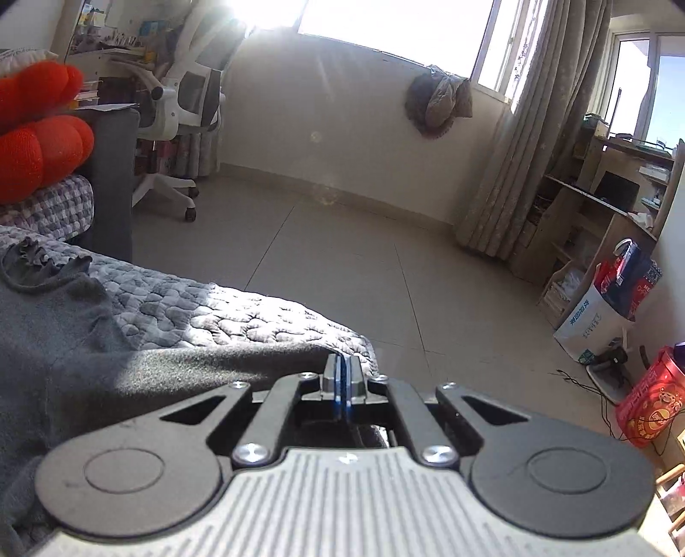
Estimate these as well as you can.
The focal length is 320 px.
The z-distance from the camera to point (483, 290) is 153 cm.
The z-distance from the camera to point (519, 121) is 151 cm.
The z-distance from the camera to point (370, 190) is 203 cm.
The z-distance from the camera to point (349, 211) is 197 cm.
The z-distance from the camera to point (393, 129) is 183 cm.
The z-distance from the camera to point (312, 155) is 193 cm.
